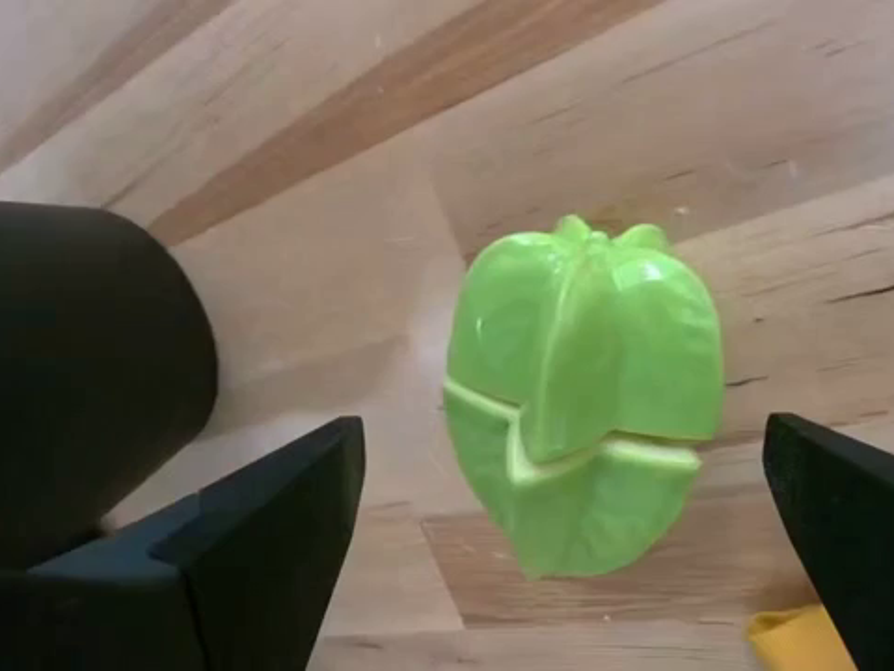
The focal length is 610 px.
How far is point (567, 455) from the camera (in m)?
0.104
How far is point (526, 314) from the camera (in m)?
0.103
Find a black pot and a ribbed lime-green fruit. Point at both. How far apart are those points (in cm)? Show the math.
Black pot: pixel (38, 353), depth ≈ 12.8 cm
Ribbed lime-green fruit: pixel (585, 420), depth ≈ 10.2 cm
Difference across the image ≈ 11.5 cm
Depth difference = 12.8 − 10.2 = 2.6 cm
Distance = √(difference across the image² + depth difference²) = √(11.5² + 2.6²) = 11.8 cm
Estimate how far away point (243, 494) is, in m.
0.074
